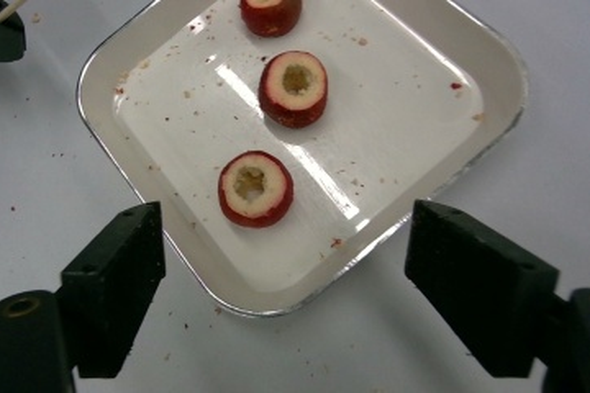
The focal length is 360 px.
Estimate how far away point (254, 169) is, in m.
0.14
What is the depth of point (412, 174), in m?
0.14
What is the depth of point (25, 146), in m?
0.19
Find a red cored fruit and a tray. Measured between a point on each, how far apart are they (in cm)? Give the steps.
Red cored fruit: pixel (254, 182), depth ≈ 14.1 cm
Tray: pixel (426, 69), depth ≈ 15.5 cm
Gap across the image ≈ 9.0 cm
Depth gap = 15.5 - 14.1 = 1.4 cm
Total distance = √(gap across the image² + depth gap²) = √(9.0² + 1.4²) = 9.1 cm
